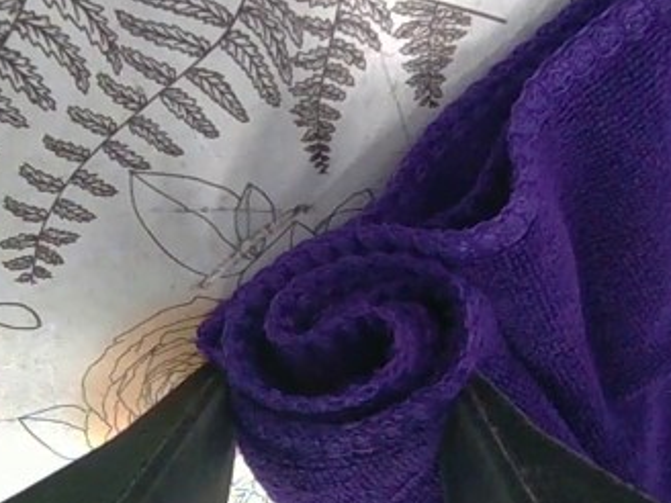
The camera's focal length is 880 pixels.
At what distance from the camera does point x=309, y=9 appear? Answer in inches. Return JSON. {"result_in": 4.6}
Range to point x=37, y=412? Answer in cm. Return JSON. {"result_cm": 13.9}
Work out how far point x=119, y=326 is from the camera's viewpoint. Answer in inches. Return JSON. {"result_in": 5.3}
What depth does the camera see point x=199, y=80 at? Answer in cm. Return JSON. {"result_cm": 11.7}
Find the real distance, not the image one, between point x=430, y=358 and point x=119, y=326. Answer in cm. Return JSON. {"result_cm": 4.9}
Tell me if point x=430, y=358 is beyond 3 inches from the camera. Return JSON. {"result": true}
